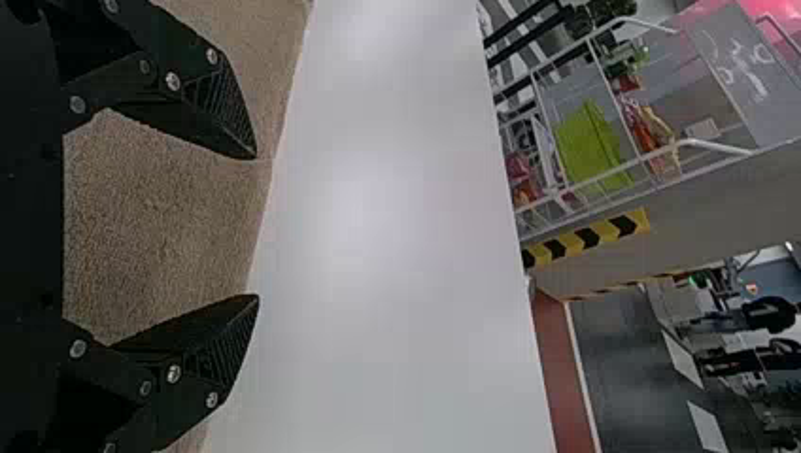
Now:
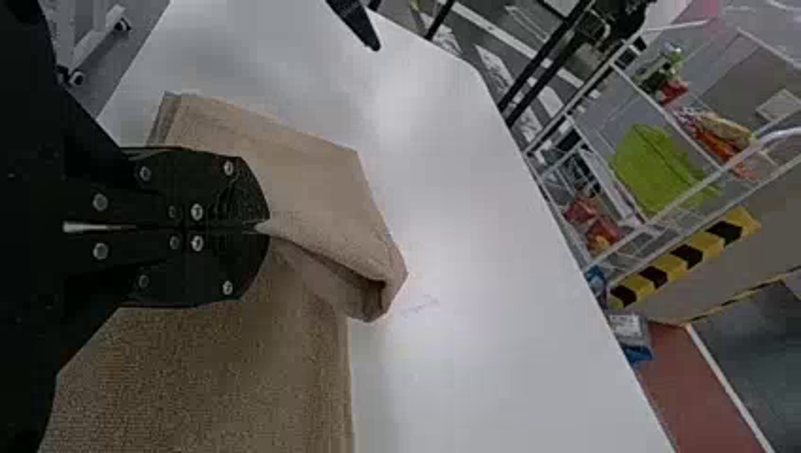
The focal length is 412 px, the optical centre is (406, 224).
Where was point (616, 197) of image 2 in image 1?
[548, 167]
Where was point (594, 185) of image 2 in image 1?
[534, 156]
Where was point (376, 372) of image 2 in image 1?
[314, 107]
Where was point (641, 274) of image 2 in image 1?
[545, 244]
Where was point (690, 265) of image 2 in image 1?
[586, 246]
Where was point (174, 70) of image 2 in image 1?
out of view
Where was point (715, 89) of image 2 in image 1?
[658, 103]
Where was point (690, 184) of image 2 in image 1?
[612, 165]
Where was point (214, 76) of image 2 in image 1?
out of view
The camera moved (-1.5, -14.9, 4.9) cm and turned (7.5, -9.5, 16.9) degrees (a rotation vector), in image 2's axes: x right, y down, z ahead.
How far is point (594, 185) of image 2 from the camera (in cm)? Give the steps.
Match in image 1: (534, 156)
Lens distortion: small
Without the rotation = (534, 156) rotated by (-7.5, 9.5, -16.9) degrees = (590, 161)
Parallax in y = 161 - 185 = -24 px
Pixels from centre = 161 - 224 = -63 px
Depth = (focal length · move down - pixels from centre · move ahead) / parallax = (412 · (-14.9) - (-63) · 4.9) / (-24) = (-6138.8 - (-308.7)) / (-24) = -5830.1 / (-24) = 242.9 cm
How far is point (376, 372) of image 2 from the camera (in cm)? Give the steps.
Match in image 1: (314, 107)
Lens distortion: small
Without the rotation = (314, 107) rotated by (-7.5, 9.5, -16.9) degrees = (364, 185)
Parallax in y = 185 - 372 = -187 px
Pixels from centre = 185 - 224 = -39 px
Depth = (focal length · move down - pixels from centre · move ahead) / parallax = (412 · (-14.9) - (-39) · 4.9) / (-187) = (-6138.8 - (-191.1)) / (-187) = -5947.7 / (-187) = 31.8 cm
